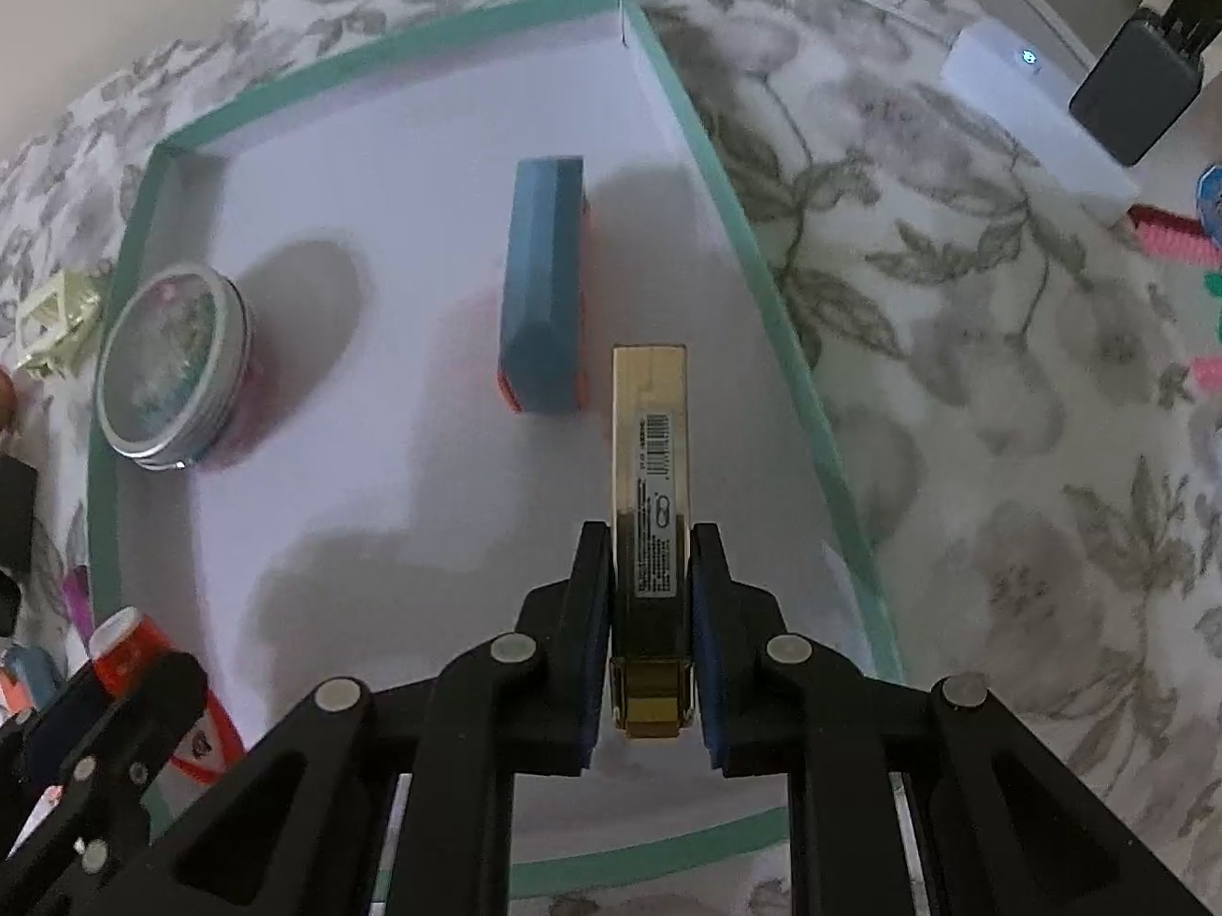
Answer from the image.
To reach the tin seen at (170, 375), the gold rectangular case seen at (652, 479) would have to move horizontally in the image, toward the left.
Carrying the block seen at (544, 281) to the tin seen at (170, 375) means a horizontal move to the left in the frame.
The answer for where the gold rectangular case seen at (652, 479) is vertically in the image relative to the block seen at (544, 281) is down.
